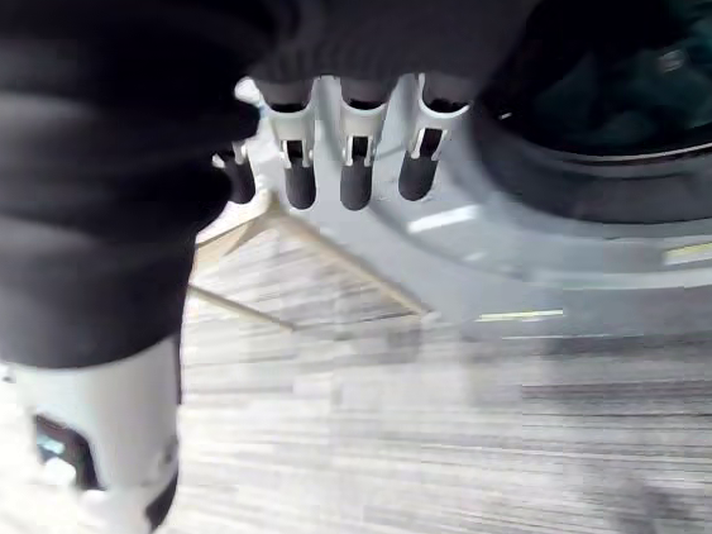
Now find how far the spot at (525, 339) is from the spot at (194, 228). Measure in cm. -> 60.4
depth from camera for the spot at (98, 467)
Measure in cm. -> 7.6
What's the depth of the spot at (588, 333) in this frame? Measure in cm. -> 54.4
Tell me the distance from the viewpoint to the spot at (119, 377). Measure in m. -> 0.070
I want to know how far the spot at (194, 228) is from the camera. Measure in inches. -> 2.6
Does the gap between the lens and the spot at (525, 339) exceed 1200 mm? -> nope
